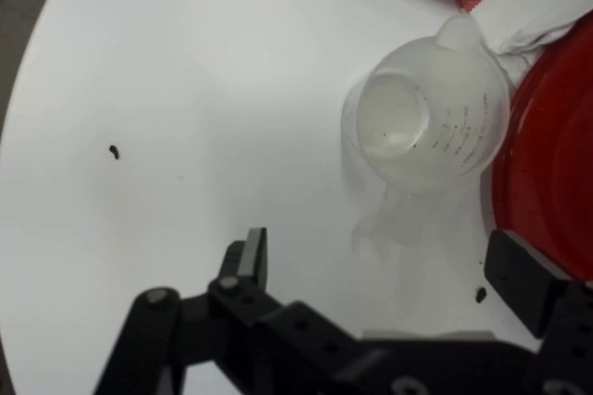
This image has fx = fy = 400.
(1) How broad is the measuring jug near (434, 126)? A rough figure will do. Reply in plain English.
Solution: The real-world width of the measuring jug near (434, 126) is close to 114 millimeters.
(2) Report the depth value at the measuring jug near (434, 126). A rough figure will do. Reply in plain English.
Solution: Relative to the camera, the measuring jug near (434, 126) sits at a depth of 293 millimeters.
